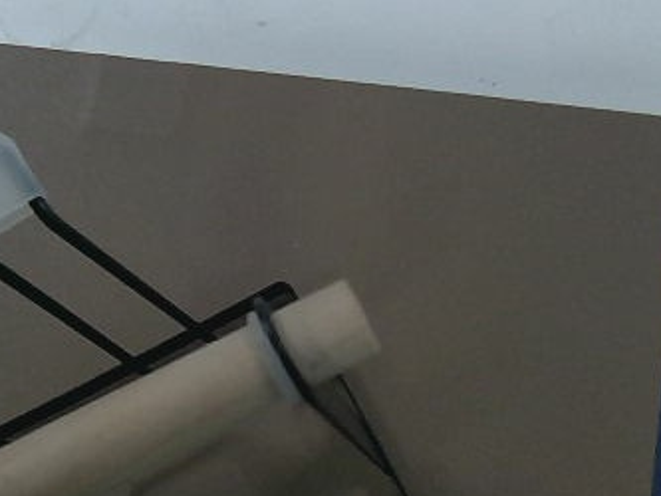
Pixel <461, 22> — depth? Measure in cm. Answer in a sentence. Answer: The z-distance from the camera to pixel <461, 22> is 39.3 cm.
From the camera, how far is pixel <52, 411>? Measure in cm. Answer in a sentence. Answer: Pixel <52, 411> lies at roughly 31.2 cm from the camera.
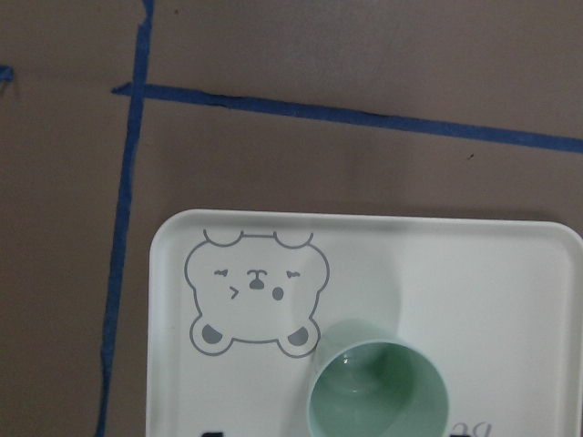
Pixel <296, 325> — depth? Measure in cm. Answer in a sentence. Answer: The z-distance from the camera to pixel <296, 325> is 30.2 cm.
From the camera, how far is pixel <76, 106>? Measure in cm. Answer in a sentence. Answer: Pixel <76, 106> lies at roughly 29.6 cm from the camera.
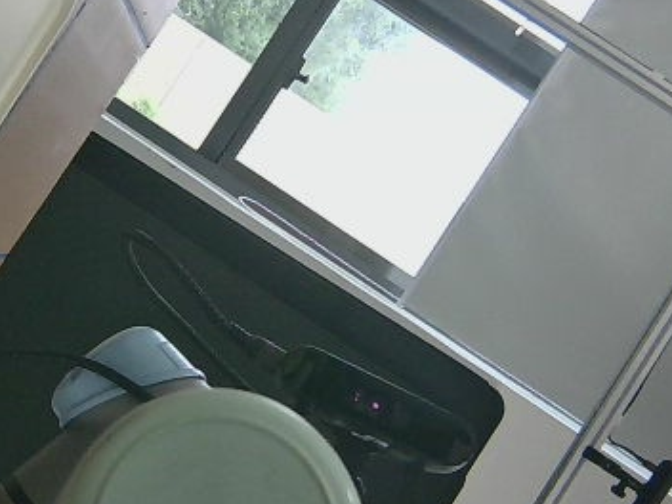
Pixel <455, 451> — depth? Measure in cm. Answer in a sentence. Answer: The z-distance from the camera to pixel <455, 451> is 52.9 cm.
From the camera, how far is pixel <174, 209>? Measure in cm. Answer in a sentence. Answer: Pixel <174, 209> lies at roughly 219.9 cm from the camera.
